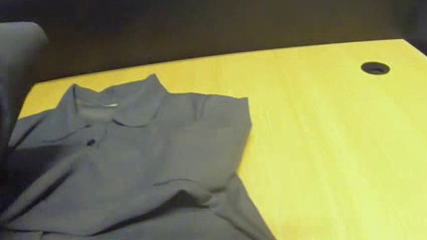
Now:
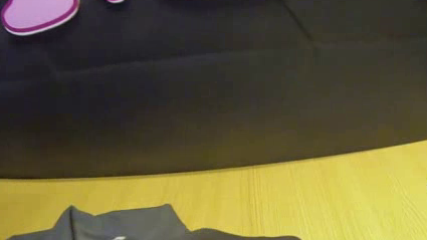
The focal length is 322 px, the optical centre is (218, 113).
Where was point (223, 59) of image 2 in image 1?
out of view
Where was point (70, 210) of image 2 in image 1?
[73, 87]
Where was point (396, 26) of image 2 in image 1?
out of view
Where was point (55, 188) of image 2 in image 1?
[61, 80]
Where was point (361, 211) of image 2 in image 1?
[303, 78]
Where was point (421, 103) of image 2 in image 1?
[353, 6]
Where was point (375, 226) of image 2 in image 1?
[313, 86]
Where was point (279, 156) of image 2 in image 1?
[241, 45]
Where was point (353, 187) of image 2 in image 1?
[298, 65]
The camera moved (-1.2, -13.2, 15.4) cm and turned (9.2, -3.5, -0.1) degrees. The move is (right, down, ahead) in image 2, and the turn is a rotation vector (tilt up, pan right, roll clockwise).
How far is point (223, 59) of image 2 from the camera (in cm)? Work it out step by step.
Match in image 1: out of view, so can't triangulate
Estimated depth: about 38.8 cm
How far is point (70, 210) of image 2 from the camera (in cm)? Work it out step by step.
Match in image 1: (73, 87)
Lens distortion: too large to triangulate
Estimated depth: about 45.3 cm
